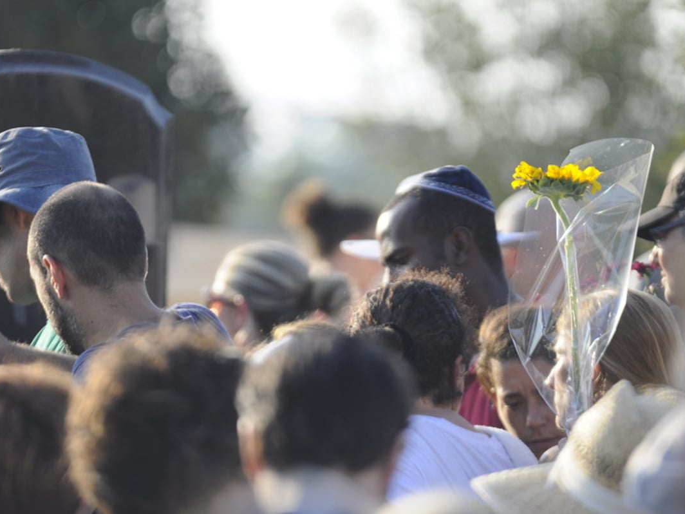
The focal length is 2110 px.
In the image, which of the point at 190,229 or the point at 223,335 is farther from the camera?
the point at 190,229

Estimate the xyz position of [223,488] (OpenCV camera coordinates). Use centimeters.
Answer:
(-21, 40, 366)

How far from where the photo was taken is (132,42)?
142 ft

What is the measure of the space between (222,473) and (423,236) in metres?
4.77

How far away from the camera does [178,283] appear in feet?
104

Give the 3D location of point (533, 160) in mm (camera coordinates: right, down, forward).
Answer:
(3138, -1582, 34647)

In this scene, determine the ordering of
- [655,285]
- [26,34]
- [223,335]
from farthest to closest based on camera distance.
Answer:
[26,34], [655,285], [223,335]

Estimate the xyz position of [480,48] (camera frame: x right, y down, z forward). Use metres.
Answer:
(2.46, -3.72, 37.62)

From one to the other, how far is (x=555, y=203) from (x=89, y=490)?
103 inches

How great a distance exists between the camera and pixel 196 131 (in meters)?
45.4

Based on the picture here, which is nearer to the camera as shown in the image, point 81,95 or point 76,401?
point 76,401

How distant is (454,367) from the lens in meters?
5.98

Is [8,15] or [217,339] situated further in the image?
[8,15]

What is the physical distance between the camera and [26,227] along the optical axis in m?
7.25

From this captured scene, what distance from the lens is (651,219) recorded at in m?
7.22

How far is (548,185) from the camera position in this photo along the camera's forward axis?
19.9 ft

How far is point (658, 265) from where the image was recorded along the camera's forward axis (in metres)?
7.72

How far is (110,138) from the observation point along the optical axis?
9.36m

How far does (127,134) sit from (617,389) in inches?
213

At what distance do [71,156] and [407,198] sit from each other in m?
1.56

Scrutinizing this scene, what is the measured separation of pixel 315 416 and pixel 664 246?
393 centimetres

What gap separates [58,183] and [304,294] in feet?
15.1

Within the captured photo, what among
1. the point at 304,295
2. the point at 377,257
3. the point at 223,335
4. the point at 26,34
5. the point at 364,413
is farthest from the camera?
the point at 26,34
